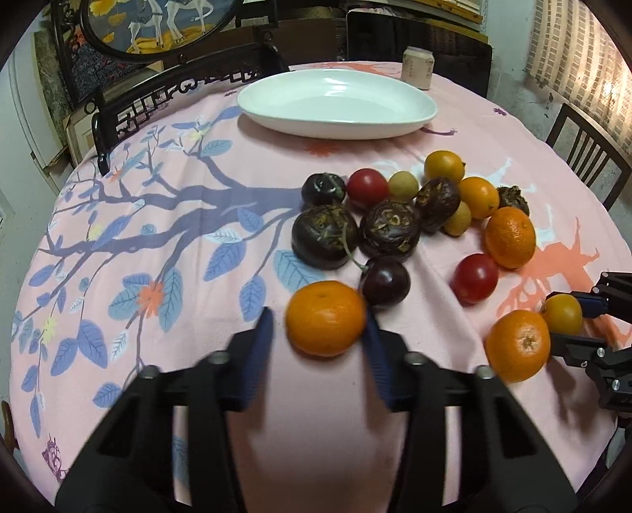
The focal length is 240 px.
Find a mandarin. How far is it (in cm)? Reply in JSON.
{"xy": [326, 318], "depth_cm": 10.2}
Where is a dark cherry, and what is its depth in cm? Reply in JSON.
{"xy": [384, 280], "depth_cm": 11.5}
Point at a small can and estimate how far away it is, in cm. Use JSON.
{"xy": [418, 67], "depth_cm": 34.5}
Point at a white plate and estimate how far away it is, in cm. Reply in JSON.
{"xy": [335, 106], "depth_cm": 28.7}
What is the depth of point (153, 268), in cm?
14.8
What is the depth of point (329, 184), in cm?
15.7
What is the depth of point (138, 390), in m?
0.056
